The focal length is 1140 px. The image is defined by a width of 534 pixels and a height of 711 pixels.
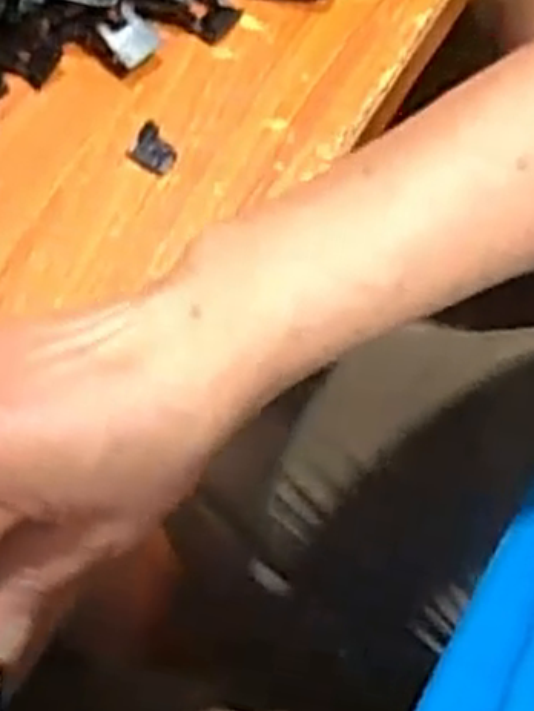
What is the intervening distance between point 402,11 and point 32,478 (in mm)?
256

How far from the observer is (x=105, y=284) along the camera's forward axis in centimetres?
41.6

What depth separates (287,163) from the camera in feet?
1.42

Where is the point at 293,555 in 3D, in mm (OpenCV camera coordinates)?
(16, 117, 671)

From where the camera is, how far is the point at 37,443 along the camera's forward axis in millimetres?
308

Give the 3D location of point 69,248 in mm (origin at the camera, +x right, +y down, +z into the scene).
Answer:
(-73, -40, 421)

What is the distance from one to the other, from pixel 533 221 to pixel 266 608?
388 millimetres

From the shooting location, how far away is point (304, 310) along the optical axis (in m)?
0.33

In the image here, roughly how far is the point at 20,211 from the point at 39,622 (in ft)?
0.53

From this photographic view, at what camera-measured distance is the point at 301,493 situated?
23.61 inches

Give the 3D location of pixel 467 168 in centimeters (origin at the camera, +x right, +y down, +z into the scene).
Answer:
(5.8, -5.5, 32.9)

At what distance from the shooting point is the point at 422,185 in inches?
13.02

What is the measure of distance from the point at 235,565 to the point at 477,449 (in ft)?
0.51

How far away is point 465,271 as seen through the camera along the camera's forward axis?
331 mm

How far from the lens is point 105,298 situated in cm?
41.4

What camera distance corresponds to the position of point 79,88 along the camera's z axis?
45.1 cm
